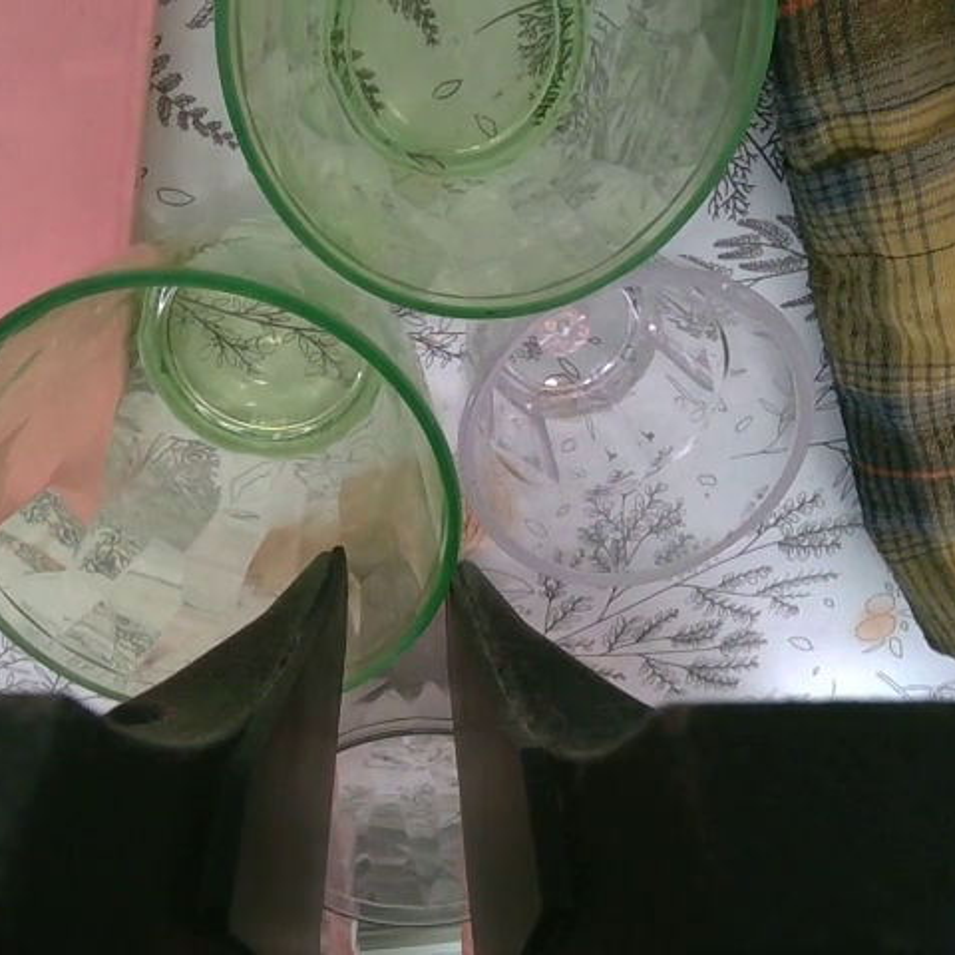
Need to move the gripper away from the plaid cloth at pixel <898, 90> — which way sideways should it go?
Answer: left
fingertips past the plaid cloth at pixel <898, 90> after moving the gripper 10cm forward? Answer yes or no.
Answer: yes
